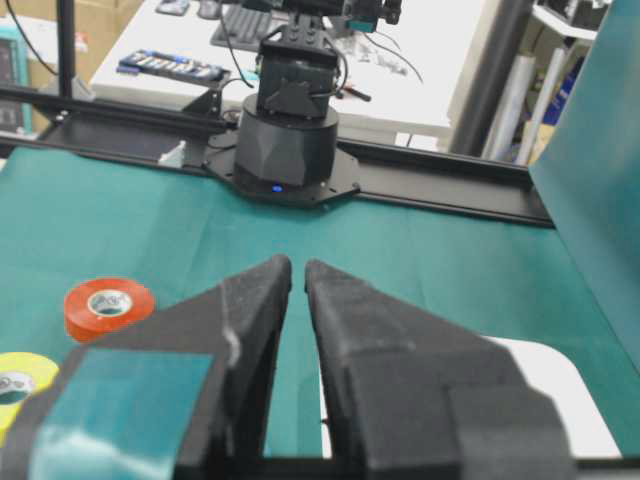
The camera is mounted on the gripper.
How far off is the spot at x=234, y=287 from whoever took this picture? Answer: Looking through the camera, the spot at x=234, y=287 is about 122 millimetres away.
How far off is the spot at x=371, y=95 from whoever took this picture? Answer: Looking through the camera, the spot at x=371, y=95 is about 1503 millimetres away.
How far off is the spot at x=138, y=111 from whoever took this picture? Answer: Looking through the camera, the spot at x=138, y=111 is about 945 millimetres away.
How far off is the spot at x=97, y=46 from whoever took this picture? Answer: Looking through the camera, the spot at x=97, y=46 is about 1955 millimetres away.
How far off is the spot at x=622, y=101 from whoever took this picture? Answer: Looking through the camera, the spot at x=622, y=101 is about 746 millimetres away.
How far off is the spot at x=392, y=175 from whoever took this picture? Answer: Looking through the camera, the spot at x=392, y=175 is about 928 millimetres away.
